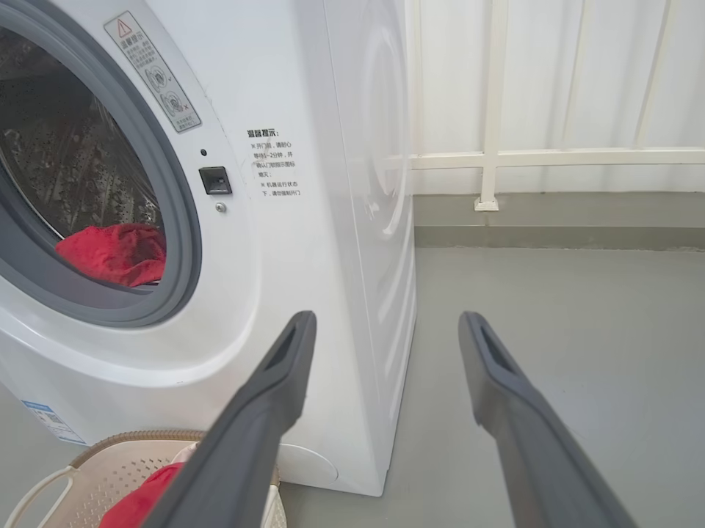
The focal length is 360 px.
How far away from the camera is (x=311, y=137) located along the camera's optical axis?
0.745 feet

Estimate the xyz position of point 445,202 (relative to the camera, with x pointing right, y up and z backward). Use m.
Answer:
(0.295, 0.195, -1.130)

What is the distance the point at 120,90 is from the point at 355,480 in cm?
46.7

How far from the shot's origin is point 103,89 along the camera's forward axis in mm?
258

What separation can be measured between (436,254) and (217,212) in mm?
805

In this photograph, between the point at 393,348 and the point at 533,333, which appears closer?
the point at 393,348

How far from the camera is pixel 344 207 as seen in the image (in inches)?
10.97

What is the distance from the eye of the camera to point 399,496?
0.480 m

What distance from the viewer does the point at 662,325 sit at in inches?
26.37

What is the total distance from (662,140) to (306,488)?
3.792ft

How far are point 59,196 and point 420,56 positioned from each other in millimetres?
824

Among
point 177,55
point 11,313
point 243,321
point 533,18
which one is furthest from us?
point 533,18

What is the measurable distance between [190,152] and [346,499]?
473 millimetres

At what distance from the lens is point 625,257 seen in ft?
2.903

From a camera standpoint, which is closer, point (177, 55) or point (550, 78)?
point (177, 55)

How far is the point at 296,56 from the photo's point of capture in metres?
0.204

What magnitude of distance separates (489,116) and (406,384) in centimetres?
70.1

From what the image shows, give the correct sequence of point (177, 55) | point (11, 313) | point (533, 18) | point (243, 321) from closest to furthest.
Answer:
point (177, 55) → point (243, 321) → point (11, 313) → point (533, 18)

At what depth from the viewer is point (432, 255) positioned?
40.00 inches

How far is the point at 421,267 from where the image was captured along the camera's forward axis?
974 mm

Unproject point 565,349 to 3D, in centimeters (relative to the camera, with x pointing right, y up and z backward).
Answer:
(40.8, -16.5, -65.9)

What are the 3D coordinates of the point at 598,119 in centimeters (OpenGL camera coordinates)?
(64.5, 37.9, -88.9)

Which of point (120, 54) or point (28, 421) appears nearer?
point (120, 54)
